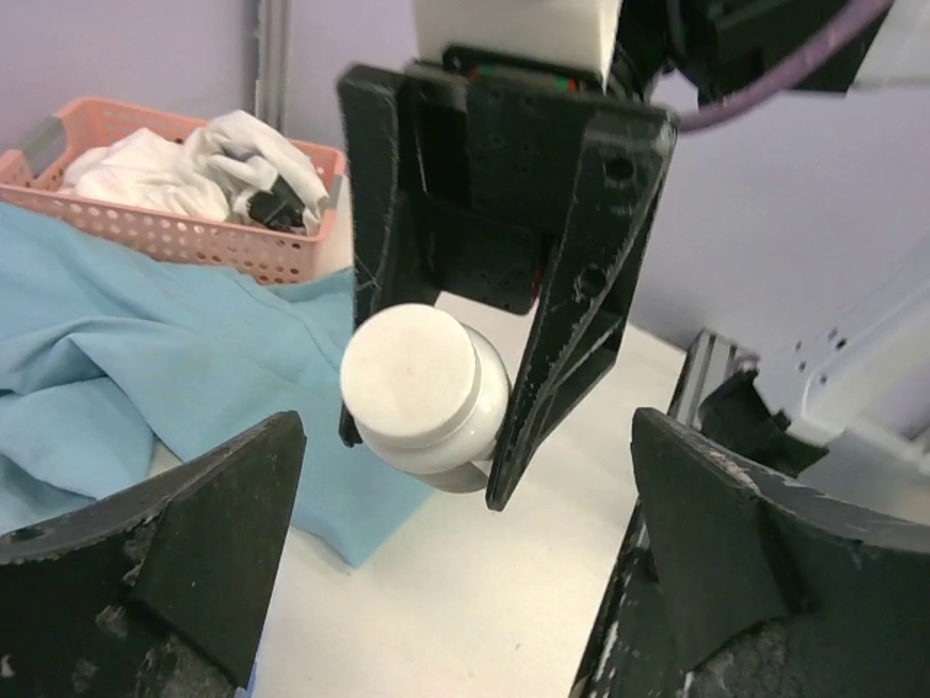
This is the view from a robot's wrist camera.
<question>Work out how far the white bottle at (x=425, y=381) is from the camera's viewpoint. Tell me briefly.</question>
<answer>The white bottle at (x=425, y=381) sits 15.2 centimetres from the camera.</answer>
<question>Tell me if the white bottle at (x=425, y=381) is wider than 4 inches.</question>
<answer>No.</answer>
